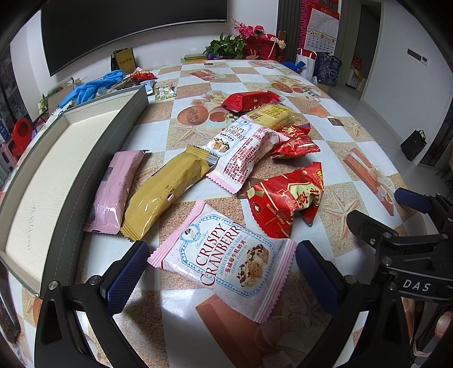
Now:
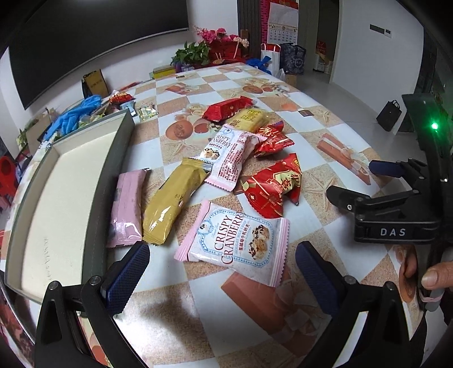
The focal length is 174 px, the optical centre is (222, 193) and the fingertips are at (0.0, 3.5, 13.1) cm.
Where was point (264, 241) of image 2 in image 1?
[260, 266]
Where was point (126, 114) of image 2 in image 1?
[138, 91]
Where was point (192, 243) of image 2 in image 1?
[171, 249]
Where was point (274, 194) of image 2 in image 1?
[285, 210]
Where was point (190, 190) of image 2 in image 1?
[185, 184]
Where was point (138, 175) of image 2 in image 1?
[133, 156]
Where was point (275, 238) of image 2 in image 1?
[274, 263]
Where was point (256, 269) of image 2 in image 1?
[241, 299]
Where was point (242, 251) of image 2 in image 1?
[228, 273]
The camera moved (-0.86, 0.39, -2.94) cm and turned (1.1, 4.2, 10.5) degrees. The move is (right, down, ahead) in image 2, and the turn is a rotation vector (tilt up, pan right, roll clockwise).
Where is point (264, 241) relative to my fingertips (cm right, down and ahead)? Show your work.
Same point in image 1: (260, 266)
Lens distortion: small
With the camera's turn undone = (260, 266) rotated by (-1.1, -4.2, -10.5) degrees = (260, 262)
Shift in y = 262 − 241 = 21 px
Pixels from centre = 262 − 193 = 69 px
Depth = (focal length × move down − pixels from centre × move ahead) ÷ shift = (174 × 0.39 − 69 × (-2.94)) ÷ 21 = (67.86 − (-202.86)) ÷ 21 = 270.72 ÷ 21 = 12.9 cm
Right of the camera ≈ 3.3 cm
Down from the camera ≈ 3.8 cm
Offset = (right, down, depth) − fingertips = (3.3, 3.8, 12.9) − (0.0, 3.5, 13.1) = (3.3, 0.3, -0.2) cm
Between the fingers? maybe
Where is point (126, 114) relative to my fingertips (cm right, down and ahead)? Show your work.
Same point in image 1: (138, 91)
Lens distortion: too large to triangulate
Depth by eye ≈ 21.5 cm
Right of the camera ≈ -14.6 cm
Down from the camera ≈ -11.9 cm
Offset = (right, down, depth) − fingertips = (-14.6, -11.9, 21.5) − (0.0, 3.5, 13.1) = (-14.6, -15.4, 8.4) cm
Between the fingers? no
